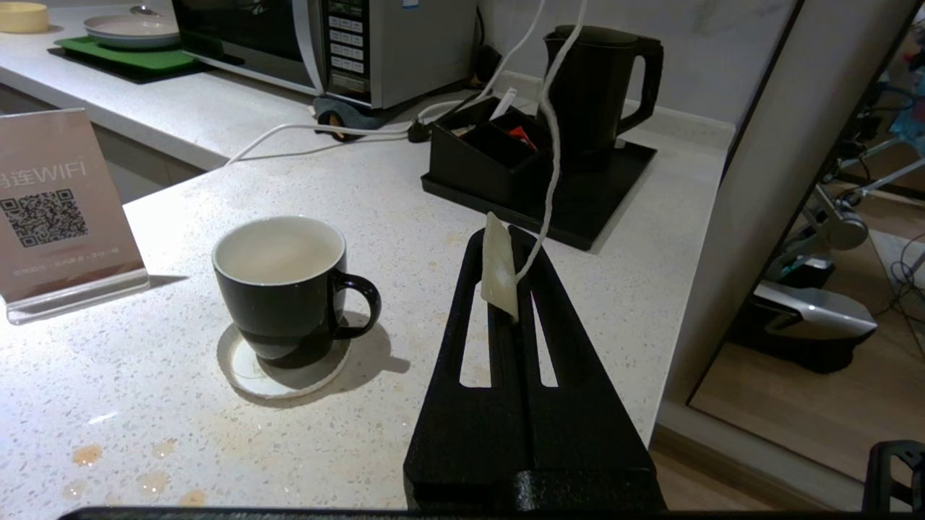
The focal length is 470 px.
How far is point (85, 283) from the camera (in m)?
0.421
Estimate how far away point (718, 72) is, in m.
0.828
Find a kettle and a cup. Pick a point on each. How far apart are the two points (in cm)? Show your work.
Kettle: at (596, 94), depth ≈ 66.6 cm
Cup: at (281, 289), depth ≈ 31.4 cm
Gap in the image plane ≈ 40.6 cm
Depth gap = 66.6 − 31.4 = 35.2 cm
Total distance = √(gap in the image plane² + depth gap²) = √(40.6² + 35.2²) = 53.7 cm
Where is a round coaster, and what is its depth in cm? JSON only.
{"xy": [248, 368], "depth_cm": 37.4}
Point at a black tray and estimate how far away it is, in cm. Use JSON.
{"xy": [613, 172], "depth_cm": 70.8}
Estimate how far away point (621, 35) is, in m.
0.665
